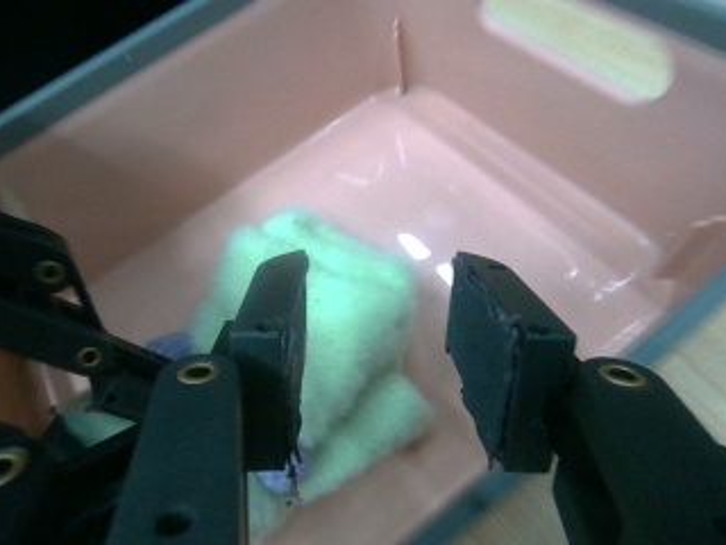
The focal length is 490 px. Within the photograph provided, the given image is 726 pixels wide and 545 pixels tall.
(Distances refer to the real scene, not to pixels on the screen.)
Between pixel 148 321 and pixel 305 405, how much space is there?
0.370ft

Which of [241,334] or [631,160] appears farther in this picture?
[631,160]

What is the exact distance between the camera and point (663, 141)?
0.568 ft

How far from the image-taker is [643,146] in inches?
7.11

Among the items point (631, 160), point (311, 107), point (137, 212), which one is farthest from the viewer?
point (311, 107)

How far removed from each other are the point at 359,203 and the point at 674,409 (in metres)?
0.182

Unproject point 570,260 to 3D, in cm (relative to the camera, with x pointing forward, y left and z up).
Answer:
(20.6, -8.4, 0.5)

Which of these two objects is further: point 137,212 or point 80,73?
point 137,212

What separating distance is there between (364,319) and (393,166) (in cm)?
11.5

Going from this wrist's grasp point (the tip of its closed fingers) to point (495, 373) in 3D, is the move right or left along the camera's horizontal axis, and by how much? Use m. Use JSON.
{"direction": "right", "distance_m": 0.020}

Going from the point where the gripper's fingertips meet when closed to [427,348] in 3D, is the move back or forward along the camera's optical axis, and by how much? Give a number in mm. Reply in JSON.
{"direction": "forward", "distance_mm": 82}

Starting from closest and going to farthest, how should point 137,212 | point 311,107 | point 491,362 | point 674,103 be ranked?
point 491,362 → point 674,103 → point 137,212 → point 311,107

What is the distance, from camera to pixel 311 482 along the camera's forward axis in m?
0.145

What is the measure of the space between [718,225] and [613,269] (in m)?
0.040

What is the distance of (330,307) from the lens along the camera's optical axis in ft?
0.499

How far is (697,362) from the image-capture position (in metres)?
0.181

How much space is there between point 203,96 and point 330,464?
0.523 ft

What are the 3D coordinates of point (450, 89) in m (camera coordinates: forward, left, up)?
(0.248, -0.043, 0.091)

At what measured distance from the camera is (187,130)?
21.4 centimetres

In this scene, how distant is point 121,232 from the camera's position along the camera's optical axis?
22.5 centimetres

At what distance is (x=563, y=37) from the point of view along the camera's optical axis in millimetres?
199

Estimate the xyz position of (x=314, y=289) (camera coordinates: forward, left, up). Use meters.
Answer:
(0.157, 0.016, -0.005)

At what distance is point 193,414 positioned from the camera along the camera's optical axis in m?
0.060

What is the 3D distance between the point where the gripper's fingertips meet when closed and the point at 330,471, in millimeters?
63

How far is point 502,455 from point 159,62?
0.188 m

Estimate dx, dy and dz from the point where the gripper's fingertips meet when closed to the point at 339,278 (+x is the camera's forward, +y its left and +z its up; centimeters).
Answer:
(4.6, 0.9, 0.5)
